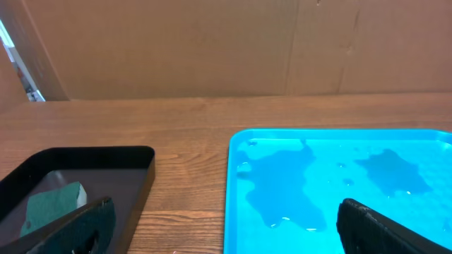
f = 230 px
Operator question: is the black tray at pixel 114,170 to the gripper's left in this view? Yes
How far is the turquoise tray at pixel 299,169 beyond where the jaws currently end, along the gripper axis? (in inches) 8.6 inches
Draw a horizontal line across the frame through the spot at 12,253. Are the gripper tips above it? Yes
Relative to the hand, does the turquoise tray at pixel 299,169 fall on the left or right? Right
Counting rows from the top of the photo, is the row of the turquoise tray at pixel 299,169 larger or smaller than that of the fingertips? Smaller
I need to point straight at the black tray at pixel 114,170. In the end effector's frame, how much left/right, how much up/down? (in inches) 7.1 inches to the left, 5.8 inches down
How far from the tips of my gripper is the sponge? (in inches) 10.8 inches
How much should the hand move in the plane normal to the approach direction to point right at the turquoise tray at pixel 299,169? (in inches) 4.4 inches to the right, 5.6 inches down
